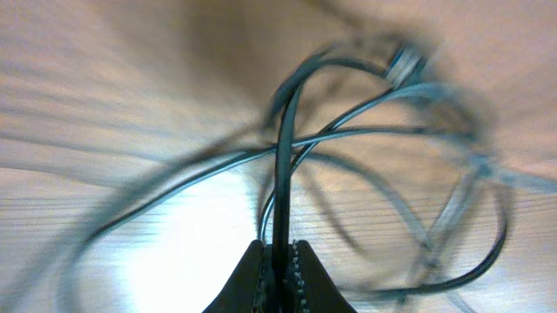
which nearer the point at x=410, y=214 or the point at x=414, y=15: point at x=414, y=15
which nearer the point at x=125, y=129 or the point at x=390, y=139: point at x=125, y=129
sensor-to-point at x=33, y=281 distance (centimetres): 16.2
direct distance the point at x=70, y=263–the point at x=125, y=129 (centimetres): 8.8
the point at x=277, y=104 distance from viewpoint (centimetres): 17.1
the point at x=70, y=263 observed depth (centimetres): 16.5
